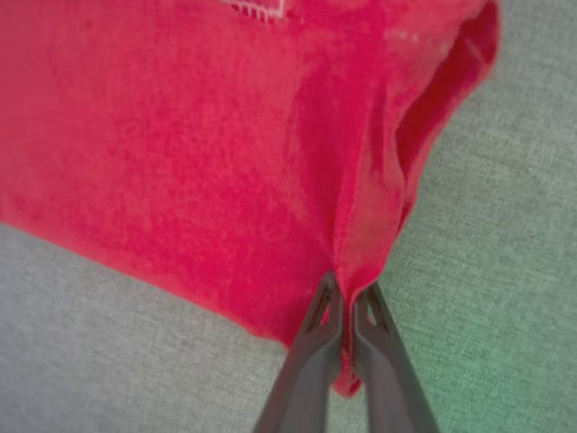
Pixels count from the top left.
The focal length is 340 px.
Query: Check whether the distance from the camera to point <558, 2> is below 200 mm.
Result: Yep
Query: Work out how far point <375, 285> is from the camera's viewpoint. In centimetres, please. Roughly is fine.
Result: 9 cm, roughly.
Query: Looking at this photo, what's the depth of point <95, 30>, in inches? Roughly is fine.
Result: 4 in from the camera.
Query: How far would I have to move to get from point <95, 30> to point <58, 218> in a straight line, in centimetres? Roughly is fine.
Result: Roughly 6 cm.
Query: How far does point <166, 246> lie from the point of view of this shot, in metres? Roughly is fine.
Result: Roughly 0.11 m from the viewpoint.
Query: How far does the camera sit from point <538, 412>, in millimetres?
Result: Approximately 92 mm.
